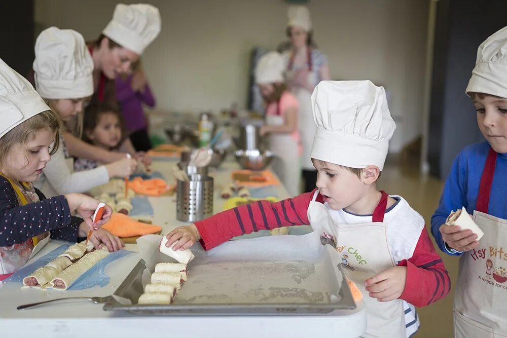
Find the depth of the rolled pastry @ (77, 269).
Answer:
The camera is 1.55 m from the rolled pastry @ (77, 269).
Determine whether the white chef hat @ (351, 124) is wider than 0.4 m. Return a boolean.
Answer:
false
What is the maximum extent of the baking tray?
Answer:
About 0.44 m, I think.
